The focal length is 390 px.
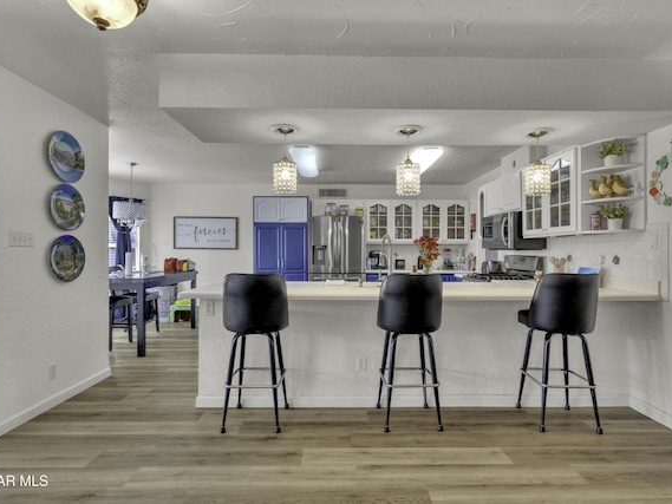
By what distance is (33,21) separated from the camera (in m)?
1.96

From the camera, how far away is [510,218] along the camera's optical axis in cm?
419

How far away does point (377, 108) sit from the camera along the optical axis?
7.60ft

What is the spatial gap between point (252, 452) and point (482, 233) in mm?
3996

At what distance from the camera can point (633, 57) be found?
2243mm

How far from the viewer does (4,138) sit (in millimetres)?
2487

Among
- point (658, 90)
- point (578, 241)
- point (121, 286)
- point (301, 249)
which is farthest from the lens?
point (301, 249)

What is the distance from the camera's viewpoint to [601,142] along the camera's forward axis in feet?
9.63

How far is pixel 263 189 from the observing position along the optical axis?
663 centimetres

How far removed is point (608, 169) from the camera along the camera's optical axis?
2.88 meters

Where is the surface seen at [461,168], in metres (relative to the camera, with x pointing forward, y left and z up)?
(5.21, -1.67, 1.11)

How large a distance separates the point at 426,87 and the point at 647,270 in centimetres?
199

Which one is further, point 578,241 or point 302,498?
point 578,241

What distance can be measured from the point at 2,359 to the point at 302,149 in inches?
116

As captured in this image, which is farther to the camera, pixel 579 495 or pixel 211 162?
pixel 211 162

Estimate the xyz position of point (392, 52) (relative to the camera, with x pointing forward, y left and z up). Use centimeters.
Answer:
(224, -32, 114)

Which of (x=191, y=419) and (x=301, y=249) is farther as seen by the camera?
(x=301, y=249)

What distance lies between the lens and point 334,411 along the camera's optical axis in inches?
111

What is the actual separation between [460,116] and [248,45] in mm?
1298

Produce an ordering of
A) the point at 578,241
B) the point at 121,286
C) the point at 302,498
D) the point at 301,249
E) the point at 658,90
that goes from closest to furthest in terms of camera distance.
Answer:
the point at 302,498
the point at 658,90
the point at 578,241
the point at 121,286
the point at 301,249

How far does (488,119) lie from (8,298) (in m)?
3.21

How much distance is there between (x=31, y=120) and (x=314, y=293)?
2.24m

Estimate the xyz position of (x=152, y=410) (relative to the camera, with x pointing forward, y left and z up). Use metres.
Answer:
(2.85, 1.31, -1.13)
